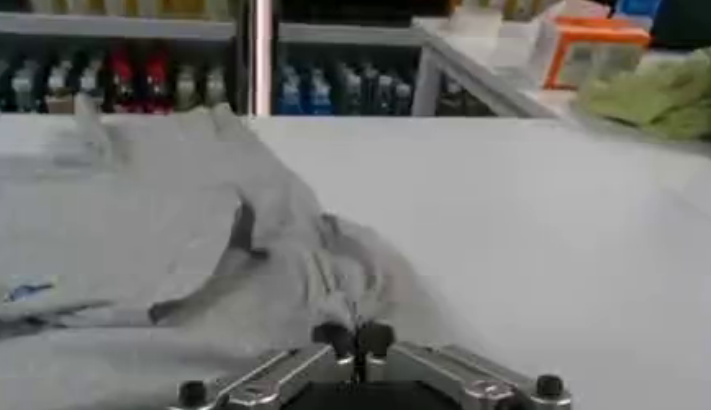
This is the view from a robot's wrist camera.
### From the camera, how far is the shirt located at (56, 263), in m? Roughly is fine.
About 0.34 m.

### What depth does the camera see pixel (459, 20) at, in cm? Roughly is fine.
About 109 cm.

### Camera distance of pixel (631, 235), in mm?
About 458 mm.

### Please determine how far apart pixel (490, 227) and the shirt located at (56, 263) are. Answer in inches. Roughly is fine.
About 13 in.

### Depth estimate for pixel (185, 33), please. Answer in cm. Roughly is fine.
About 121 cm.

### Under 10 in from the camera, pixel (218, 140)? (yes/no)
No.

